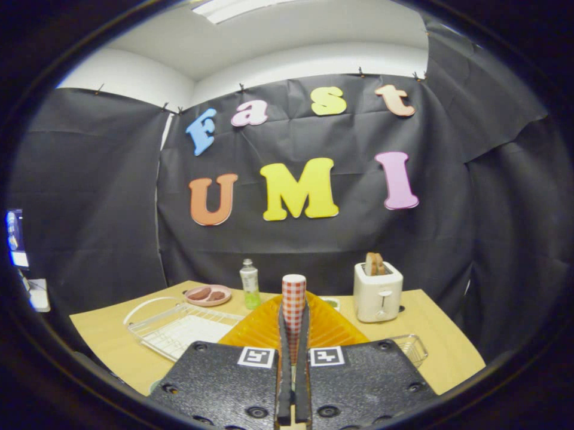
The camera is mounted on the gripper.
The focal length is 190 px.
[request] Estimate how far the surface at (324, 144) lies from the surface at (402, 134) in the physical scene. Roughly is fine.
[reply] 16 in
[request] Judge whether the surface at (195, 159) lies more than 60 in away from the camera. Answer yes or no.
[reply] No
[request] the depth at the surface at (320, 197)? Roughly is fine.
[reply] 34 in
